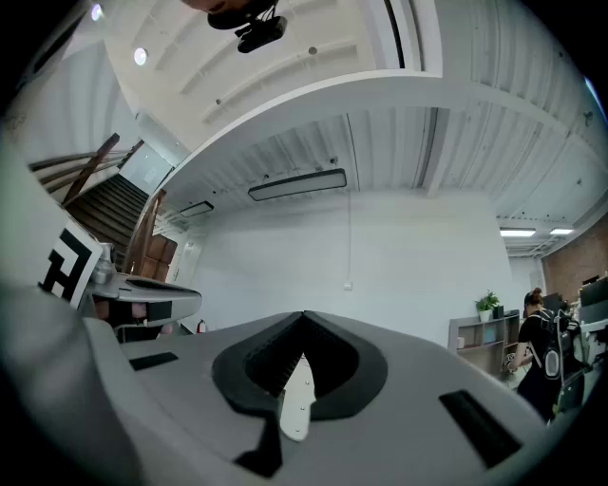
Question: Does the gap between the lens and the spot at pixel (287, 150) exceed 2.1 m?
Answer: No

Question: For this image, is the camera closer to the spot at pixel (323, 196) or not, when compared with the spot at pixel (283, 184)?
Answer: No

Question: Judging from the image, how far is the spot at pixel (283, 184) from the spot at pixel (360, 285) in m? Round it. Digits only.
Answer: 1.3

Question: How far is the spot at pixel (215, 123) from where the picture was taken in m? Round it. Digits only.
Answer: 1.4

